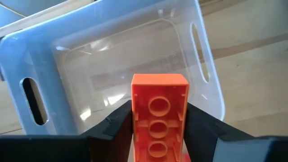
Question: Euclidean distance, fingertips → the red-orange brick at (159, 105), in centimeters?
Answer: It measures 2.5 cm.

